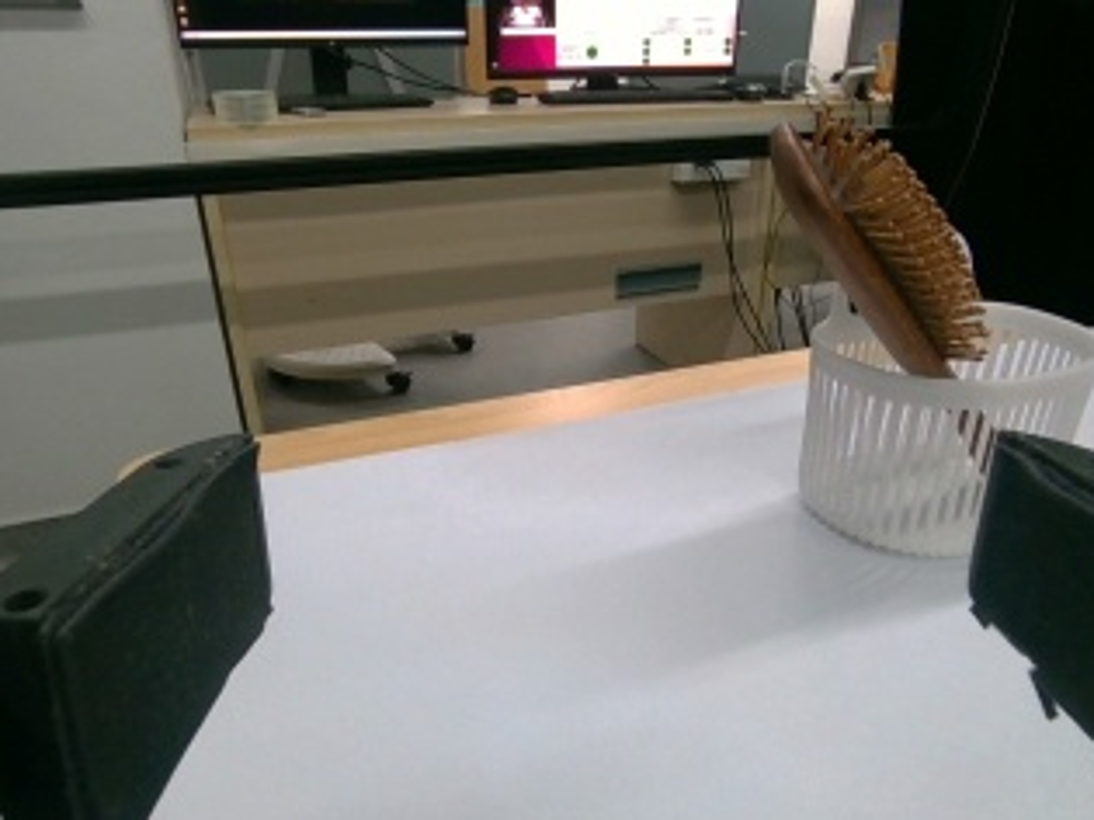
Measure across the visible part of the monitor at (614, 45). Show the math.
Real size ≈ 61.1 cm
Edge pixels: (487, 45), (738, 45)
Apparent size = 738 - 487 = 251 px
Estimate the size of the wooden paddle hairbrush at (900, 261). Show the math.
Real size ≈ 11.0 cm
Edge pixels: (814, 137), (968, 360)
Apparent size = √((968 - 814)² + (360 - 137)²) = 271 px
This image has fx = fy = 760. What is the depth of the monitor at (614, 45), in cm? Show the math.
Depth = focal length × real size / apparent size = 760 × 61.1 / 251 = 185.0 cm
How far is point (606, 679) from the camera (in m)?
0.289
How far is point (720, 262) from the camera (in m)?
1.715
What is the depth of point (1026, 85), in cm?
132.7
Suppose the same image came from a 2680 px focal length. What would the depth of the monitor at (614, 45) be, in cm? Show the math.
Depth = focal length × real size / apparent size = 2680 × 61.1 / 251 = 652.4 cm
